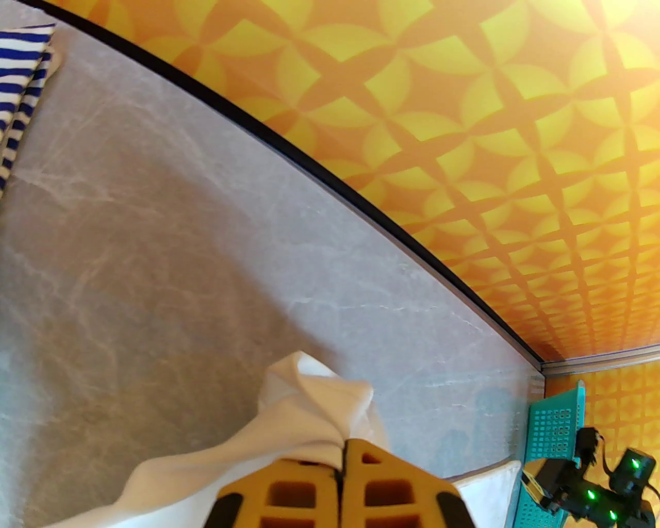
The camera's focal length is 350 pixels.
Question: Is the spot at 581,121 at less than 28 cm from the camera?
A. Yes
B. No
Answer: A. Yes

Question: I want to know how far the spot at 404,358 is from the camera.
A. 27 cm
B. 17 cm
C. 7 cm
D. 11 cm
Answer: A. 27 cm

Question: What's the range from the camera to the spot at 425,83?
A. 2 cm
B. 8 cm
C. 4 cm
D. 16 cm
Answer: D. 16 cm

Question: Along the viewing direction, how far away is the spot at 175,340?
A. 60 cm
B. 29 cm
C. 14 cm
Answer: C. 14 cm

Question: How far away does the spot at 203,325 sit from the point where this was shot?
A. 10 cm
B. 16 cm
C. 24 cm
D. 38 cm
Answer: B. 16 cm

Question: For this image, determine the depth of the spot at 562,100.
A. 14 cm
B. 7 cm
C. 30 cm
Answer: A. 14 cm

